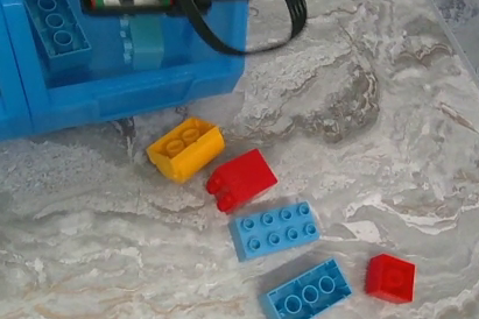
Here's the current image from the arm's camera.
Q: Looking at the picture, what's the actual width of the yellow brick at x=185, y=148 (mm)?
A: I'd say 54 millimeters.
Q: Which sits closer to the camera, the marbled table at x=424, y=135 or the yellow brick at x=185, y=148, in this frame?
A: The nearer one is the yellow brick.
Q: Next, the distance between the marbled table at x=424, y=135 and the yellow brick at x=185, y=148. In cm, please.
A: My estimate is 25.9 centimeters.
